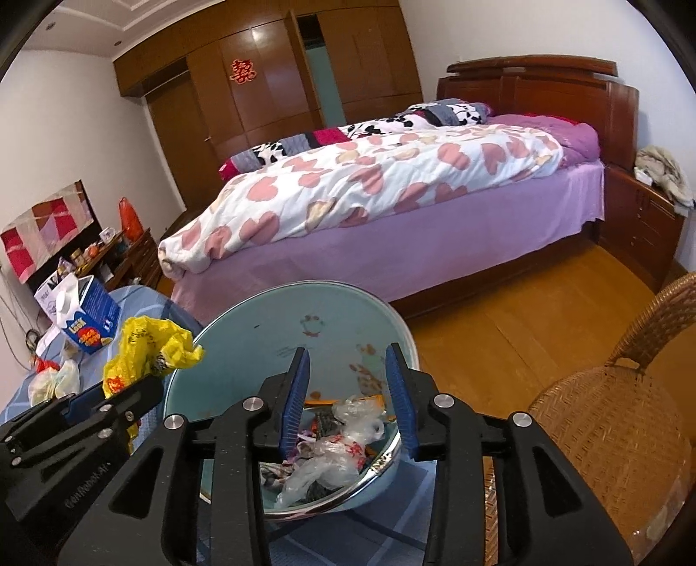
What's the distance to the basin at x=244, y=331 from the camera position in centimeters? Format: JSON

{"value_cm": 28.2}

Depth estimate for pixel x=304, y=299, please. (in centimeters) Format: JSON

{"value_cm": 28.3}

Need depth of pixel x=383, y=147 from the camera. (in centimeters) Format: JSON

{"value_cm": 95.4}

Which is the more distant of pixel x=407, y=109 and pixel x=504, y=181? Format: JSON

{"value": "pixel x=407, y=109"}

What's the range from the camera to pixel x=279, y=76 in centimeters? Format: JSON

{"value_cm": 232.5}

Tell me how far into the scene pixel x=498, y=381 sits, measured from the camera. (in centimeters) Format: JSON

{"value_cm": 69.6}

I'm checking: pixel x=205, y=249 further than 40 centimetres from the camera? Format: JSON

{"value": true}

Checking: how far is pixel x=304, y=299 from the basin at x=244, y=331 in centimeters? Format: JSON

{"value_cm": 7.8}

